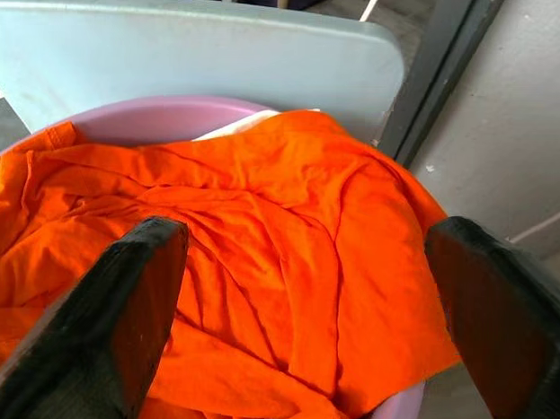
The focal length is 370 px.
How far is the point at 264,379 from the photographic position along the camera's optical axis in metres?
0.230

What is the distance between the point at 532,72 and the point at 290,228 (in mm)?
535

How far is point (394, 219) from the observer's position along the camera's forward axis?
0.238m

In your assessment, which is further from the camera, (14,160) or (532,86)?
(532,86)

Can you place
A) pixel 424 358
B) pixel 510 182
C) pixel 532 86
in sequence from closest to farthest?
1. pixel 424 358
2. pixel 532 86
3. pixel 510 182

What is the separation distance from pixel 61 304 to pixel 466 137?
78.4 cm

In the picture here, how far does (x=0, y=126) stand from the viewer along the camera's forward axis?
998mm

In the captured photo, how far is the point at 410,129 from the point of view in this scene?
0.741 m

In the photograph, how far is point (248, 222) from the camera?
0.951 ft

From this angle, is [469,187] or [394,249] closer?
[394,249]

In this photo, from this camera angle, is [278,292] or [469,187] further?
[469,187]

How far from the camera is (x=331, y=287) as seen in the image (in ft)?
0.814

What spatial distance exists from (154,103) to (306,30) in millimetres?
134

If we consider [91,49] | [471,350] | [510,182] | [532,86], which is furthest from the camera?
[510,182]

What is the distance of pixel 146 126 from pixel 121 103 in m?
0.025

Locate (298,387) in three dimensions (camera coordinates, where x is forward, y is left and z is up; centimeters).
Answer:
(22.3, -1.2, -10.9)

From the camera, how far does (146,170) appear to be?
0.297 meters

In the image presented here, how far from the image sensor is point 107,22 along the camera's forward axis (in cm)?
28.4

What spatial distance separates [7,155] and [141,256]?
0.240 m

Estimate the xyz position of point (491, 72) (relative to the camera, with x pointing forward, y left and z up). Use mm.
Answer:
(611, -356, 232)

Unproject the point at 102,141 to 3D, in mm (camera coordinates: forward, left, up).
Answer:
(297, 145, 56)

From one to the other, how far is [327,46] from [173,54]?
0.126 meters

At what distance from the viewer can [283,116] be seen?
283 millimetres
